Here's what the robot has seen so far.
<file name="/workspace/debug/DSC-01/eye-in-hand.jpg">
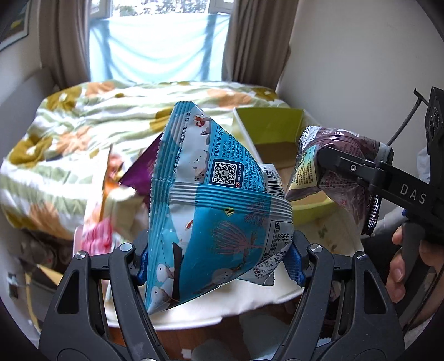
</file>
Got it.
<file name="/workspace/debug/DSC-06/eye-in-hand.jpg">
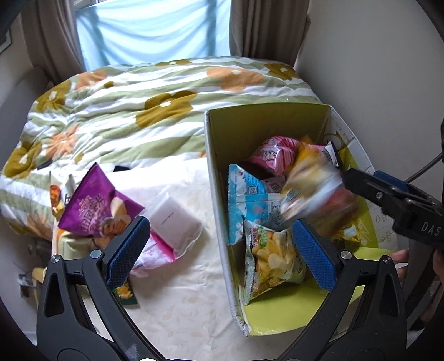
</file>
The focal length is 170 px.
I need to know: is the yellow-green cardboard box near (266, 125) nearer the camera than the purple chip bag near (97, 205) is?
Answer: no
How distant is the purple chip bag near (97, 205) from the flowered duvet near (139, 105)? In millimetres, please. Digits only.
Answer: 634
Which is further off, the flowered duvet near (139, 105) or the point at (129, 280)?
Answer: flowered duvet near (139, 105)
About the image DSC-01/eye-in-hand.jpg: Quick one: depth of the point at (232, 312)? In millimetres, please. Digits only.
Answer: 233
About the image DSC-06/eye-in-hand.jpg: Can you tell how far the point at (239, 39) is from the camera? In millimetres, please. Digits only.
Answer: 960
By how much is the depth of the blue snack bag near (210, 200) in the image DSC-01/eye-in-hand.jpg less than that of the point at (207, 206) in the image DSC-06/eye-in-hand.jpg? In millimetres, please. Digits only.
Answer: 232
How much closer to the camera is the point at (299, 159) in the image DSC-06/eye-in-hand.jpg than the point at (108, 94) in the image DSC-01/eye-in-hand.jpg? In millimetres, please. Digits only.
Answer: 670
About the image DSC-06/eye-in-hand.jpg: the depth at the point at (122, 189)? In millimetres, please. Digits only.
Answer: 314
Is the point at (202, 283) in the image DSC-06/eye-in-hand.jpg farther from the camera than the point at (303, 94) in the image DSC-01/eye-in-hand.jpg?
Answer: no
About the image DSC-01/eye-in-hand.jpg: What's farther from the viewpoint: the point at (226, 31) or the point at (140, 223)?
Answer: point at (226, 31)
